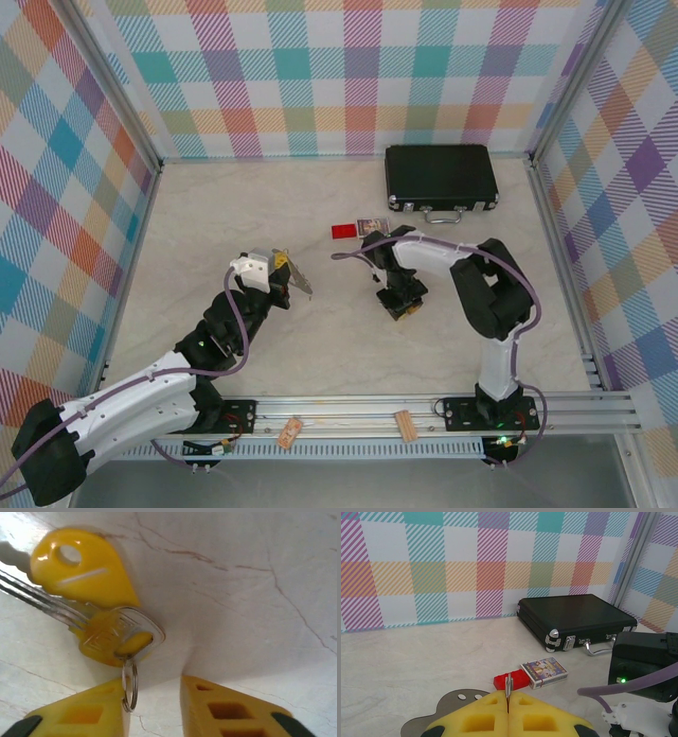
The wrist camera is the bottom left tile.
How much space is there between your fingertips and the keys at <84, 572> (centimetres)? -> 5.7
